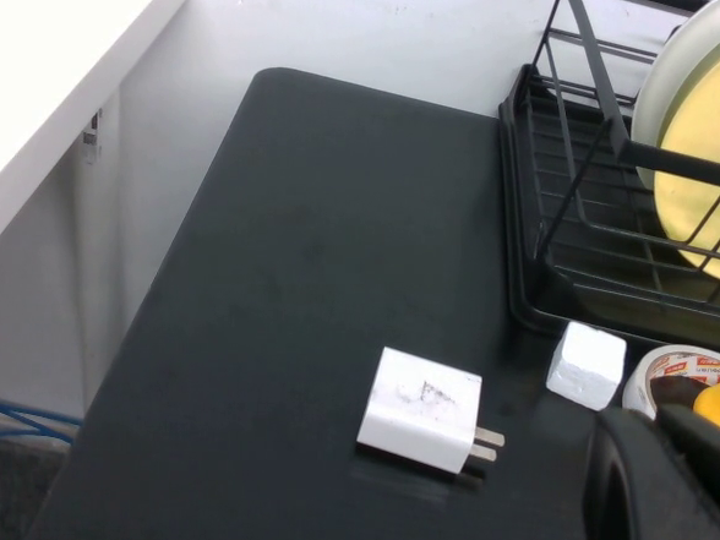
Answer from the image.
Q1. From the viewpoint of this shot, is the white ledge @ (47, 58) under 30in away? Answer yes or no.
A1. yes

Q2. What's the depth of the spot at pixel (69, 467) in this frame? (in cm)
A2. 32.4cm

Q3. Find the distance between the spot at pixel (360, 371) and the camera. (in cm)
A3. 40.2cm

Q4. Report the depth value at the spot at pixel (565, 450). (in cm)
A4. 38.7cm

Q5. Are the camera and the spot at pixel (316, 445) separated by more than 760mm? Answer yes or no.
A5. no

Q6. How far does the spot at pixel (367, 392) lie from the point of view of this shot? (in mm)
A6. 391mm

